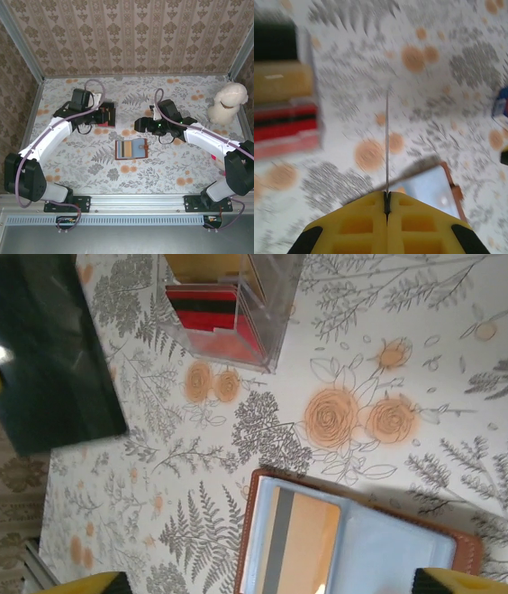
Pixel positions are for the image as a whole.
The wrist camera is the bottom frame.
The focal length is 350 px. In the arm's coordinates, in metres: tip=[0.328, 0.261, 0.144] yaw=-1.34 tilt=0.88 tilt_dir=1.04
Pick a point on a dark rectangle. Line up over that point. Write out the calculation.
Dark rectangle: pixel (45, 353)
Where the gripper would land: (412, 541)
Gap right in the image ≈ -0.104 m
Gap up in the image ≈ 0.086 m
Image right, in the arm's axes = (cos(yaw), sin(yaw)) = (cos(-1.34), sin(-1.34)) = (0.229, -0.973)
Image up, in the arm's axes = (-sin(yaw), cos(yaw)) = (0.973, 0.229)
Move = gap right × image right + gap up × image up = -0.104 × (0.229, -0.973) + 0.086 × (0.973, 0.229) = (0.060, 0.121) m
Goal = tip + move = (0.328, 0.261) + (0.060, 0.121) = (0.388, 0.382) m
Length of the move = √(0.060² + 0.121²) = 0.135 m
Lined up to begin with (within 0.02 m)? 0.135 ≥ 0.02, so no
